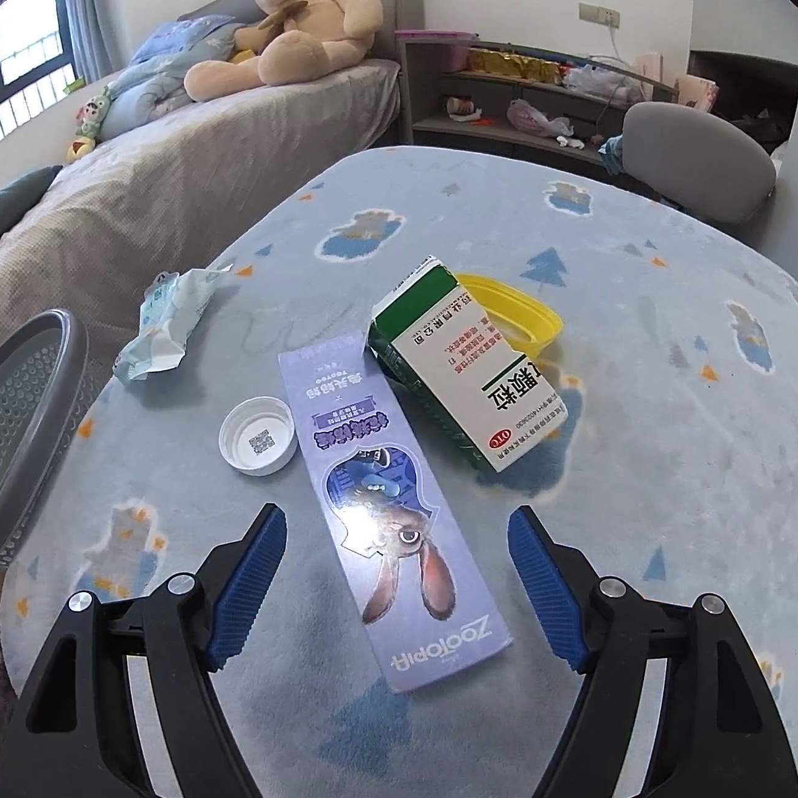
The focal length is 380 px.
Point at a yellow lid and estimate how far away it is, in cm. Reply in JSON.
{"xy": [521, 309], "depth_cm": 21.4}
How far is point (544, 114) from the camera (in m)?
0.947
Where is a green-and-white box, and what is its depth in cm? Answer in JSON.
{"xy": [472, 370], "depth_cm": 13.9}
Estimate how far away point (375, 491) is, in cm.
13.2
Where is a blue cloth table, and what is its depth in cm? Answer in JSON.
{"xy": [675, 432], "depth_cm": 17.2}
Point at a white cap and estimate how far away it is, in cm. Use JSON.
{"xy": [257, 435], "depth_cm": 18.4}
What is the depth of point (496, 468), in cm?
14.3
